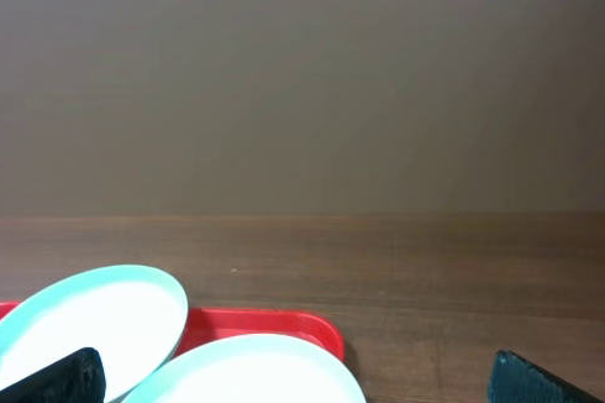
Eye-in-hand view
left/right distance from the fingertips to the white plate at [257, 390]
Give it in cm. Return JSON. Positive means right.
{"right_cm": -3.1}
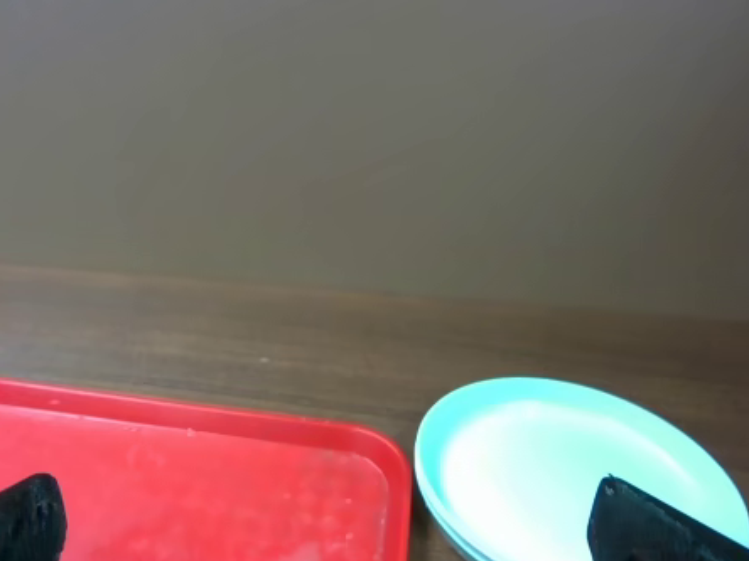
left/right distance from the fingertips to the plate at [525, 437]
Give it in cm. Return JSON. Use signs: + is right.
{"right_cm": 14.0}
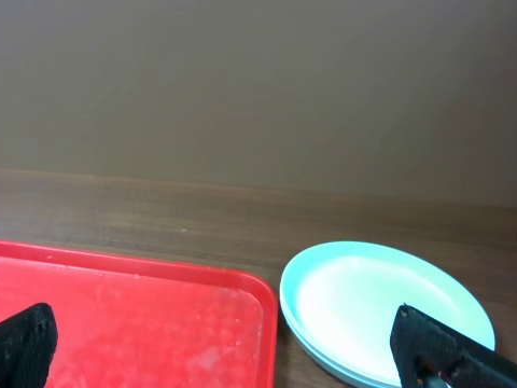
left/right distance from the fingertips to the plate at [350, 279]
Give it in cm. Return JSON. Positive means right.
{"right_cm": 14.0}
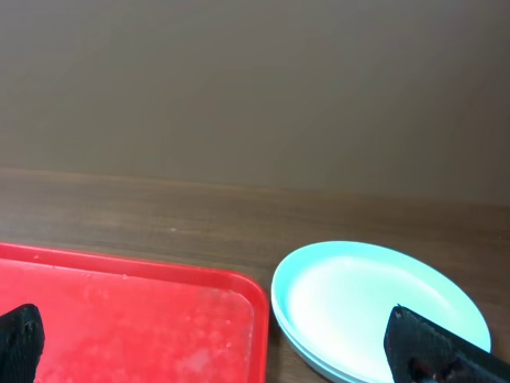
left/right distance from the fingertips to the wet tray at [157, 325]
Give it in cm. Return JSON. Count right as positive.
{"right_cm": -5.5}
